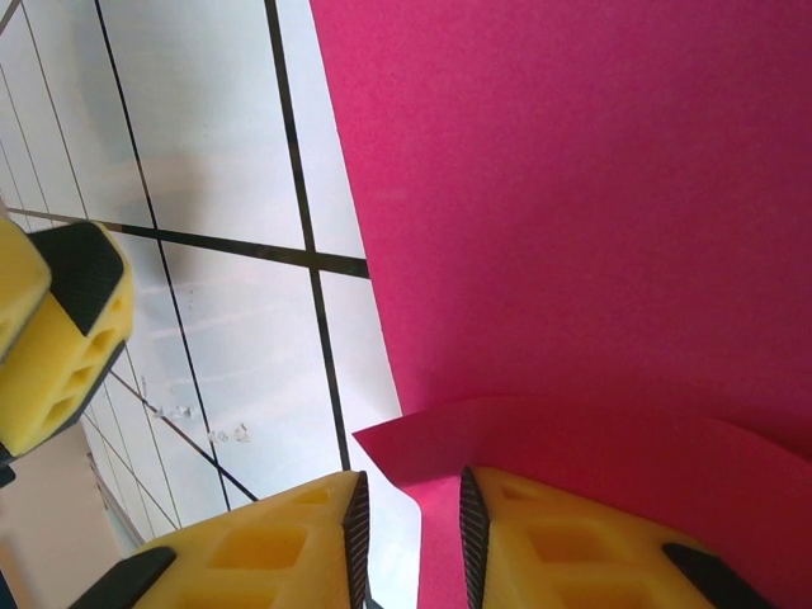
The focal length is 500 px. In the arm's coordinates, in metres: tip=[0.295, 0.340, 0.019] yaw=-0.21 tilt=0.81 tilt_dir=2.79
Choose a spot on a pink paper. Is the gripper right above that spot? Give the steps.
Pink paper: at (698, 475)
Going straight down, the gripper lands at: (428, 486)
Gap right in the picture ≈ 0.042 m
Gap up in the picture ≈ 0.023 m
Picture right, in the arm's axes = (cos(yaw), sin(yaw)) = (cos(-0.21), sin(-0.21)) = (0.978, -0.208)
Picture up, in the arm's axes = (-sin(yaw), cos(yaw)) = (0.208, 0.978)
Move = gap right · picture right + gap up · picture up = 0.042 · (0.978, -0.208) + 0.023 · (0.208, 0.978) = (0.046, 0.014) m
Target = tip + move = (0.295, 0.340) + (0.046, 0.014) = (0.341, 0.354) m
Distance to move = √(0.046² + 0.014²) = 0.048 m
Lined up (within 0.02 m)? 0.048 ≥ 0.02, so no
